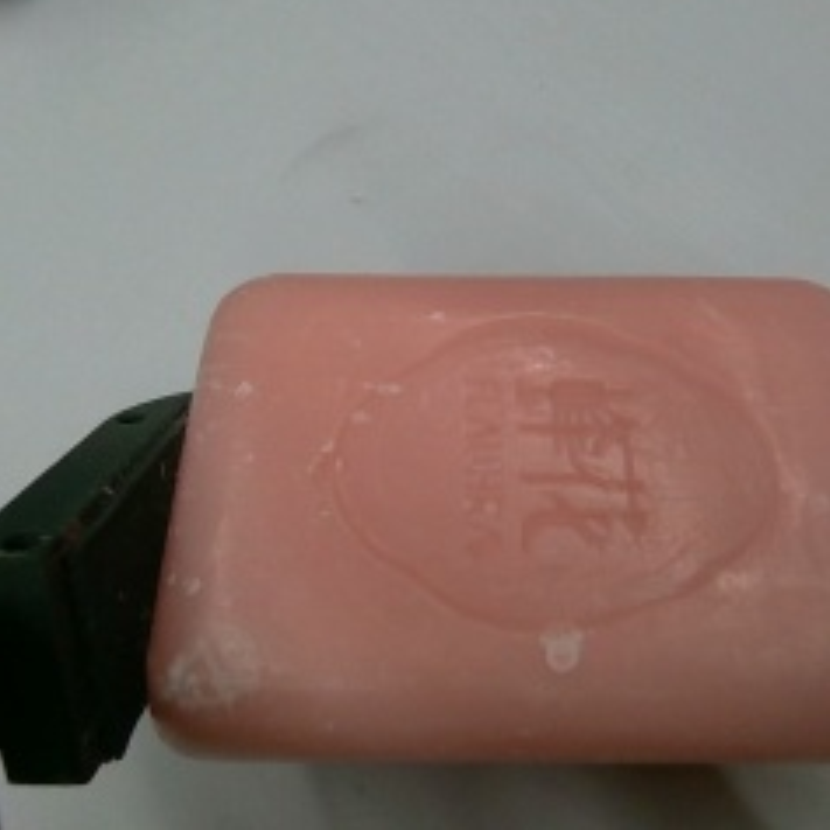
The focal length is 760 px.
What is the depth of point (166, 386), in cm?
13.6
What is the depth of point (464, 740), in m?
0.066
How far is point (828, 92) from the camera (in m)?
0.168
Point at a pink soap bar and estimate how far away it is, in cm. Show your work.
Location: (548, 537)
Endpoints: (553, 281), (553, 758)
Span in pixels = 758 - 281 = 477 px
Real span ≈ 4.8 cm
Distance from the camera = focal length · real span / span in pixels = 760 · 4.8 / 477 = 7.6 cm
